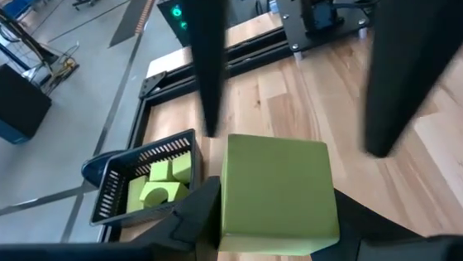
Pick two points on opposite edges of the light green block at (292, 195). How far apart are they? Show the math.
Actual size ≈ 3.2 cm
Edges: (222, 193), (334, 197)
Size in pixels = √((334 − 222)² + (197 − 193)²) = 112 px
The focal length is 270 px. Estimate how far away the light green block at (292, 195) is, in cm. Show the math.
Distance from the camera = focal length × actual size ÷ size in pixels = 270 × 3.2 ÷ 112 = 7.7 cm
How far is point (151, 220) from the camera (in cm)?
37.5
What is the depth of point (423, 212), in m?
0.255
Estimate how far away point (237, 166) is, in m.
0.080
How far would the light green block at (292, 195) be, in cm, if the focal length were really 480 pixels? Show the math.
Distance from the camera = focal length × actual size ÷ size in pixels = 480 × 3.2 ÷ 112 = 13.7 cm
